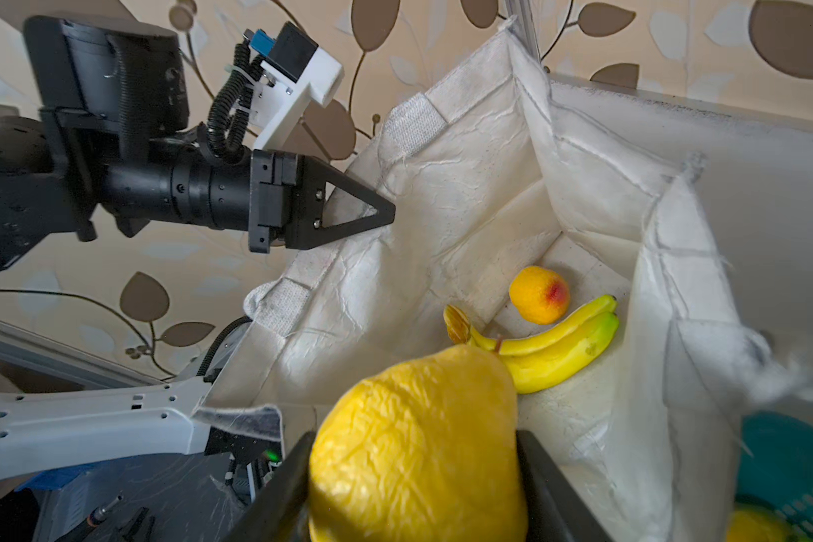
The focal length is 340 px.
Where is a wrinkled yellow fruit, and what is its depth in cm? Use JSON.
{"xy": [414, 470], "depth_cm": 6.9}
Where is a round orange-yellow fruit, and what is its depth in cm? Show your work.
Position in the image: (538, 288)
Endpoints: (520, 314), (559, 275)
Size in pixels = √((559 − 520)² + (314 − 275)²) = 55 px
Real size ≈ 6.1 cm
Depth = focal length × real size ÷ size in pixels = 340 × 6.1 ÷ 55 = 37.7 cm
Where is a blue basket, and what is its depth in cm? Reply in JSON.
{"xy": [802, 476], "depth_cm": 21.6}
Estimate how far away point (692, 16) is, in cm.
46.3
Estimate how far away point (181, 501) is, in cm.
51.9
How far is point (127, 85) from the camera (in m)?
0.198
